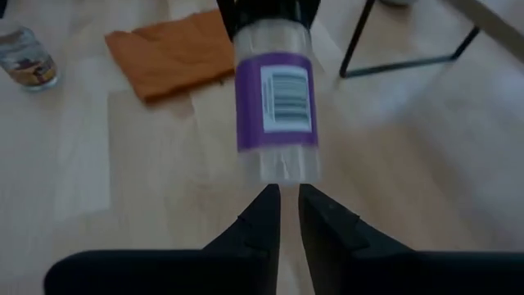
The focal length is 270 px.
Advance the TCP 100 millimeters along its approach direction: would it remain short of the purple label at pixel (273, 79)? Answer yes or no. -> No
What's the lateral misalignment of the purple label relative to the jaws? A rough figure will do. Reply in plain English. -> 6 millimeters to the left to line up with the purple label.
Up or down, going by the wrist camera, to point the end effector at the purple label? Answer in a sentence. -> Shift up, then it points at the purple label.
